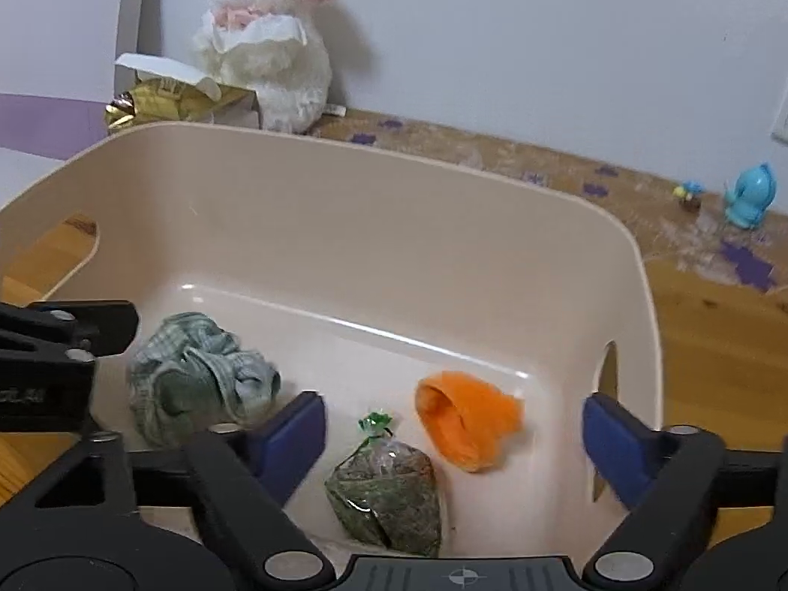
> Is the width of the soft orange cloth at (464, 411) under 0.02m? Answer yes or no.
No.
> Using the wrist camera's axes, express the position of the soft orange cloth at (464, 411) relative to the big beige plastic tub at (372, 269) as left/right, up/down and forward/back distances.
Right: 0.054m, down: 0.065m, back: 0.073m.
